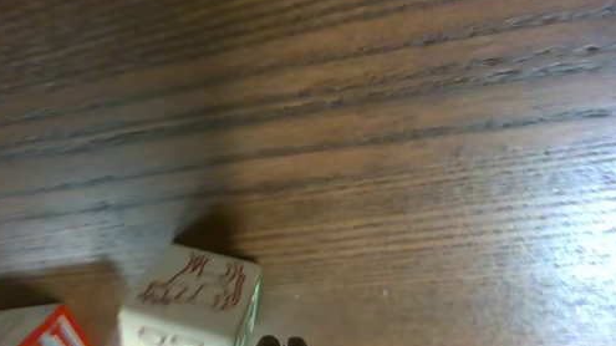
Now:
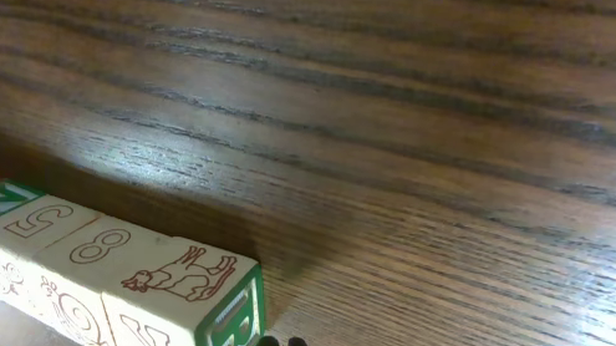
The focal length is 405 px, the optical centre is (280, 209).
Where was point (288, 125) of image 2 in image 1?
[88, 183]
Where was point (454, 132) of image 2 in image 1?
[181, 147]
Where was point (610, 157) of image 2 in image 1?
[262, 128]
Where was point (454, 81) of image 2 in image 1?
[162, 117]
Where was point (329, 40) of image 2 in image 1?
[82, 119]
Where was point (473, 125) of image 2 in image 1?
[187, 138]
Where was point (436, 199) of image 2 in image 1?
[198, 193]
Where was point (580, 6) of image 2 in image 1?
[195, 54]
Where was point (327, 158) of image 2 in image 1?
[124, 195]
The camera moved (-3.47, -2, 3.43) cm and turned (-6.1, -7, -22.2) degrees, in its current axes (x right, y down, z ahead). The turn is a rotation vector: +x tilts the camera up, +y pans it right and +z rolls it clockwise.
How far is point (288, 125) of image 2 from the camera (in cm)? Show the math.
Same point in image 1: (88, 183)
Lens distortion: small
With the camera's turn undone = (88, 183) rotated by (6.1, 7, 22.2) degrees = (172, 82)
Disparity in x = 172 - 288 = -116 px
Pixels from centre = 172 - 280 = -108 px
Depth = (focal length * move right - pixels from centre * move ahead) / disparity = (405 * (-3.47) - (-108) * 3.43) / (-116) = (-1405.35 - (-370.44)) / (-116) = -1034.91 / (-116) = 8.9 cm
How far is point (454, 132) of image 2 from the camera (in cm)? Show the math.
Same point in image 1: (181, 147)
Lens distortion: small
With the camera's turn undone = (181, 147) rotated by (6.1, 7, 22.2) degrees = (268, 81)
Disparity in x = 268 - 454 = -186 px
Pixels from centre = 268 - 280 = -12 px
Depth = (focal length * move right - pixels from centre * move ahead) / disparity = (405 * (-3.47) - (-12) * 3.43) / (-186) = (-1405.35 - (-41.16)) / (-186) = -1364.19 / (-186) = 7.3 cm
